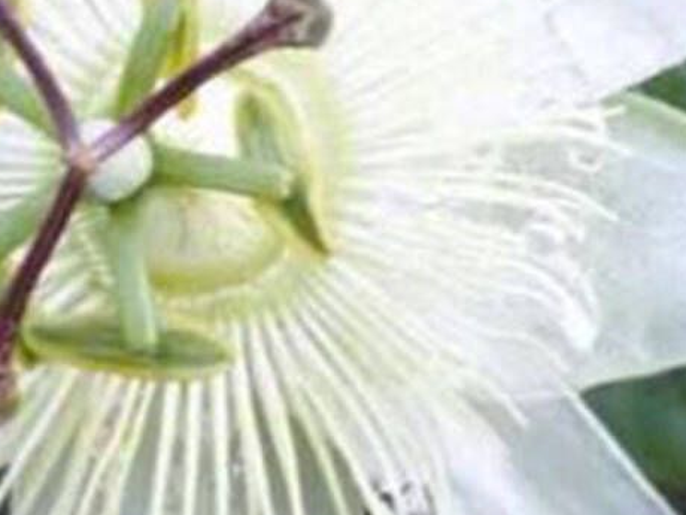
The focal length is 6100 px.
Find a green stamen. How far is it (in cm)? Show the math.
Pixel: (121, 354)
Edge pixels: (23, 338), (230, 360)
Span in pixels = √((230 − 23)² + (360 − 338)²) = 208 px
Real span ≈ 1.3 cm
Distance = focal length × real span / span in pixels = 6100 × 1.3 / 208 = 38.1 cm
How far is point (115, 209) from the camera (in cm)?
39.3
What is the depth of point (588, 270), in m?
0.42
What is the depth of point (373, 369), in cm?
41.5
